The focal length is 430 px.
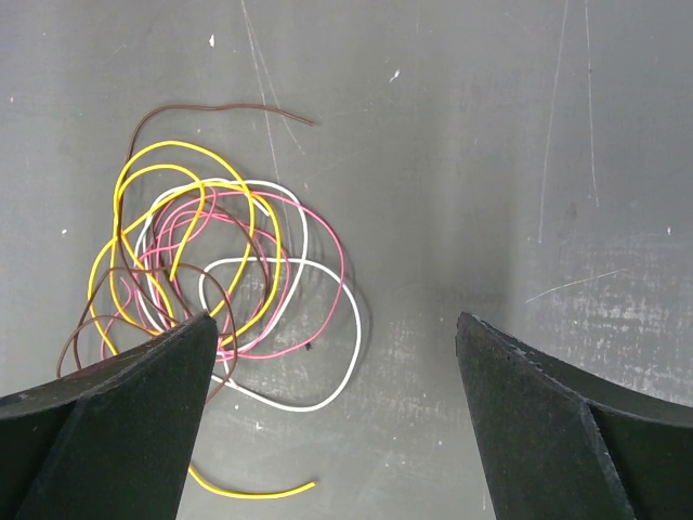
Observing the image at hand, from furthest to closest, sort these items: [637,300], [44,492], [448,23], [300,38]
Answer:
1. [300,38]
2. [448,23]
3. [637,300]
4. [44,492]

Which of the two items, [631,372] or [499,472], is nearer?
[499,472]

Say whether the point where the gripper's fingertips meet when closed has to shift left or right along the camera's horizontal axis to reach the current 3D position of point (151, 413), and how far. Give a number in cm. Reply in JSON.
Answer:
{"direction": "left", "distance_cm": 4.1}

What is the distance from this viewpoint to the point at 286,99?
0.229 metres

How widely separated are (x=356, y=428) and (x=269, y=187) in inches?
5.35

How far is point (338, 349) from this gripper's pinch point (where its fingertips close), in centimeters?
7.6

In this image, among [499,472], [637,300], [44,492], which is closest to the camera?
[44,492]

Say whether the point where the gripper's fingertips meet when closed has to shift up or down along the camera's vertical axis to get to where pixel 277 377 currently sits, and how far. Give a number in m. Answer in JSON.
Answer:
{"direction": "down", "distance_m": 0.042}

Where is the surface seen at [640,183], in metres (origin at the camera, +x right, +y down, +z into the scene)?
(0.124, -0.034, 0.177)

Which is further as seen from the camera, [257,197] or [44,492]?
[257,197]

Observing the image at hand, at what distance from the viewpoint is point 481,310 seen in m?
0.198

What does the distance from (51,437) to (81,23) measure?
0.311 m

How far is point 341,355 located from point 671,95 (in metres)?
0.186

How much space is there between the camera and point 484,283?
198 mm

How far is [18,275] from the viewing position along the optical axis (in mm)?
299

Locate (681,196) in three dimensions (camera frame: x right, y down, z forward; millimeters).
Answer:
(138, -27, 172)

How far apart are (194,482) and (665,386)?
9.86 inches

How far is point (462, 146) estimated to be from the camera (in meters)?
0.200

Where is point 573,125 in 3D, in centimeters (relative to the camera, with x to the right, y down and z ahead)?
(10.0, -6.1, 18.4)

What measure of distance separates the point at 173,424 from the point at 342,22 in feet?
0.669

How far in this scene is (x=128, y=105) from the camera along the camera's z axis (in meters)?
0.265

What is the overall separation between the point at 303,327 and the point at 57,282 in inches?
7.29

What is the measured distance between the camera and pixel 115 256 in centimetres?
26.8

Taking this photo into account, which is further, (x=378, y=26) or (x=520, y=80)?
(x=378, y=26)

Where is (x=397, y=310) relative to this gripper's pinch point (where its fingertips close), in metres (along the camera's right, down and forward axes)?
(0.029, 0.003, 0.062)

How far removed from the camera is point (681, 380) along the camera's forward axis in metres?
0.173

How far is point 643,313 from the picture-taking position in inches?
6.96
